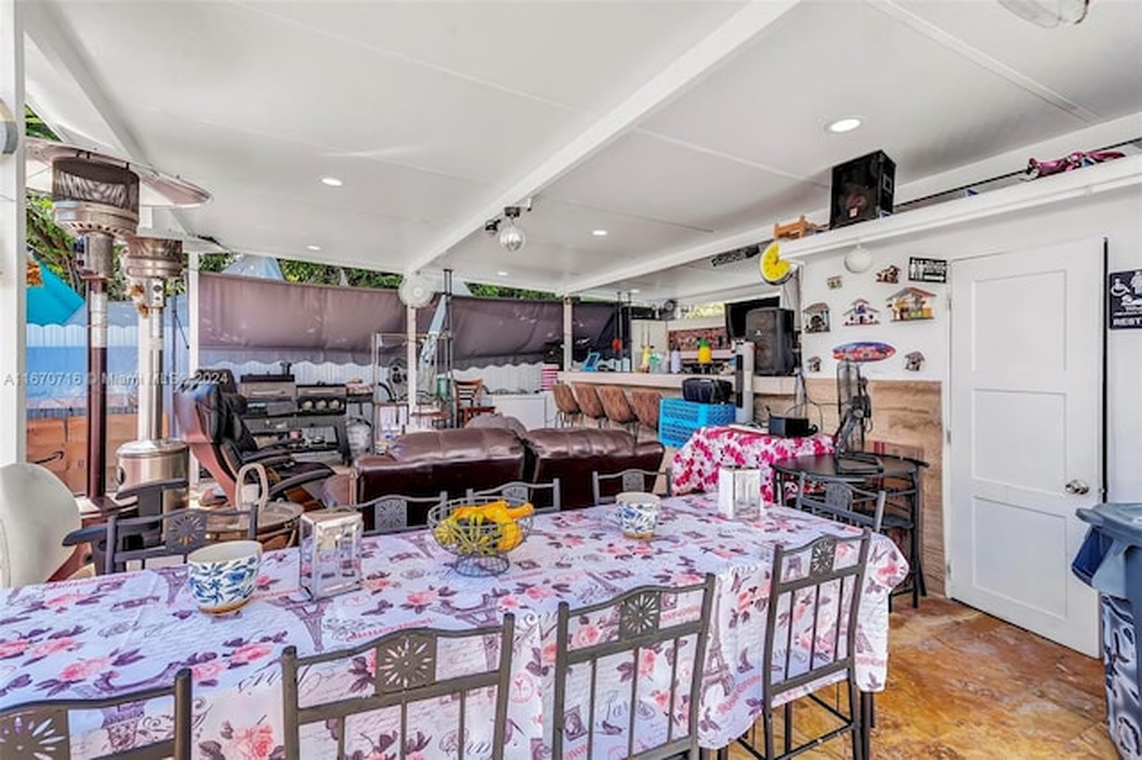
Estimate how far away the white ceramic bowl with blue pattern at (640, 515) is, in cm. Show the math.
Endpoints: (638, 491), (638, 538)
Real size ≈ 15.4 cm
Apparent size = 538 − 491 = 47 px
Focal length ≈ 530 px
Depth = focal length × real size ÷ apparent size = 530 × 15.4 ÷ 47 = 173.7 cm
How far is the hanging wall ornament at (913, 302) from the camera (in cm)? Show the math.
Endpoints: (887, 304), (932, 304)
Real size ≈ 27.4 cm
Apparent size = 932 − 887 = 45 px
Depth = focal length × real size ÷ apparent size = 530 × 27.4 ÷ 45 = 322.7 cm
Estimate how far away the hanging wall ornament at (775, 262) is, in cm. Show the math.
Endpoints: (763, 248), (784, 282)
Real size ≈ 29.5 cm
Apparent size = √((784 − 763)² + (282 − 248)²) = 40 px
Depth = focal length × real size ÷ apparent size = 530 × 29.5 ÷ 40 = 390.9 cm
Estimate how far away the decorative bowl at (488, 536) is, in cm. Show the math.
Endpoints: (430, 514), (534, 514)
Real size ≈ 28.4 cm
Apparent size = 534 − 430 = 104 px
Depth = focal length × real size ÷ apparent size = 530 × 28.4 ÷ 104 = 144.7 cm
